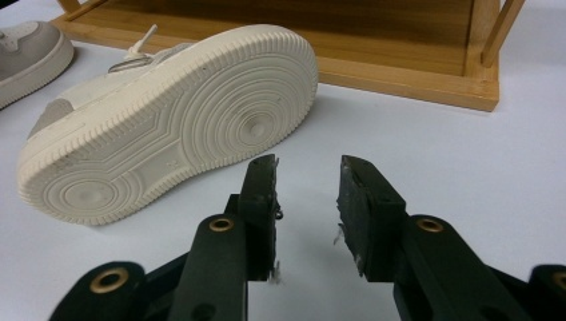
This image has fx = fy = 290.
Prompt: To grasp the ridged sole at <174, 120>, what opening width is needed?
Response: ~5.9 centimetres

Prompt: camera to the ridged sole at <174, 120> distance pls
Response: ~13.9 centimetres

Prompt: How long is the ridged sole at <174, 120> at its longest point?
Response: ~15.5 centimetres

